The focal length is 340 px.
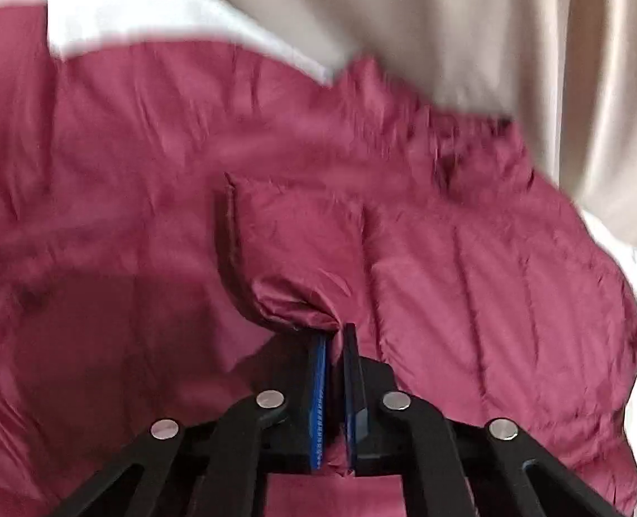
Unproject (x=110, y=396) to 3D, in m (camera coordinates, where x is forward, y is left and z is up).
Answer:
(0.099, 0.074, -0.050)

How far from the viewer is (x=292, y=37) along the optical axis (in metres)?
0.260

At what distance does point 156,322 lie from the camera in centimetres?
11.5

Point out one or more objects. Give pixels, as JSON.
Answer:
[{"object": "maroon garment", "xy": [123, 193]}]

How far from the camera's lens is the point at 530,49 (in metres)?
0.229

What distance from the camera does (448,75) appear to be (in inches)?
11.03

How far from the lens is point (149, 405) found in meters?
0.099

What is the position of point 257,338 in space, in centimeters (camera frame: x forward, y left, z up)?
(11.5, 2.1, -2.7)

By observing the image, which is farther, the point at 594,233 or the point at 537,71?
the point at 594,233

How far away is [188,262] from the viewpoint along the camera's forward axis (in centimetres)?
12.7

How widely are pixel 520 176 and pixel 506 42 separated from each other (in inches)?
5.01

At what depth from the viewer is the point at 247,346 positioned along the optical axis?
113mm

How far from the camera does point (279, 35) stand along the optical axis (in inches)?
10.11

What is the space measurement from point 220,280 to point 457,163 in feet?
0.679

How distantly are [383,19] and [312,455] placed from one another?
30.9 cm

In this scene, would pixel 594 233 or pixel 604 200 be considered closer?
pixel 594 233

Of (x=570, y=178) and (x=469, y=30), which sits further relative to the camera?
(x=570, y=178)

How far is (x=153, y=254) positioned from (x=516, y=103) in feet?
1.156
